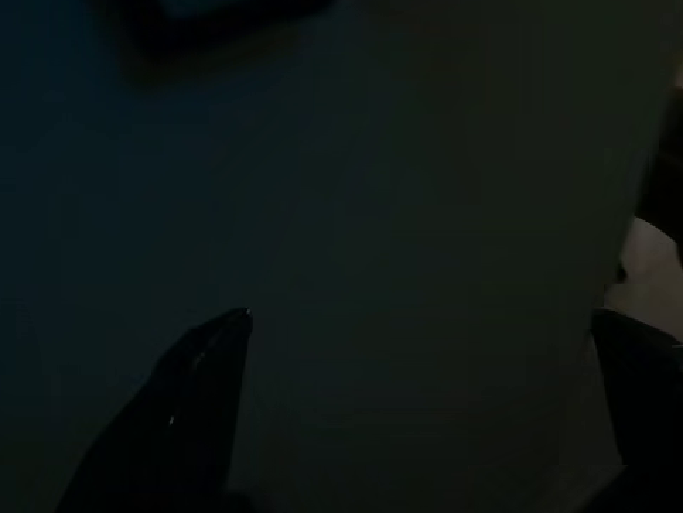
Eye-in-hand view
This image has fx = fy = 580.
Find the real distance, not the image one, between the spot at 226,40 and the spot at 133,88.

4cm

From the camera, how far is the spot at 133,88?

24cm

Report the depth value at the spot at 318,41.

27cm

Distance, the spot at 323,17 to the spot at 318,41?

1cm

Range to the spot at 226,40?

25cm

